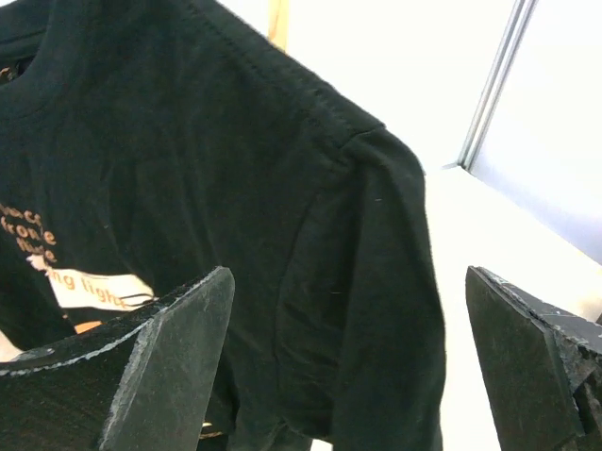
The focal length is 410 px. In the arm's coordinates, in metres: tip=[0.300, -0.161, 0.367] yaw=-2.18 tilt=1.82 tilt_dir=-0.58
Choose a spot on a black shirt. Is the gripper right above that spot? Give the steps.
Black shirt: pixel (159, 158)
Where the gripper would land: (348, 279)
Gap right in the picture ≈ -0.084 m
Gap up in the picture ≈ 0.051 m
Picture right, in the arm's axes = (cos(yaw), sin(yaw)) = (cos(-2.18), sin(-2.18)) = (-0.572, -0.820)
Picture up, in the arm's axes = (-sin(yaw), cos(yaw)) = (0.820, -0.572)
Move = gap right × picture right + gap up × picture up = -0.084 × (-0.572, -0.820) + 0.051 × (0.820, -0.572) = (0.090, 0.040) m
New position = tip + move = (0.300, -0.161) + (0.090, 0.040) = (0.390, -0.121) m
Distance to move = √(0.090² + 0.040²) = 0.098 m
Lined up (within 0.02 m)? 0.098 ≥ 0.02, so no
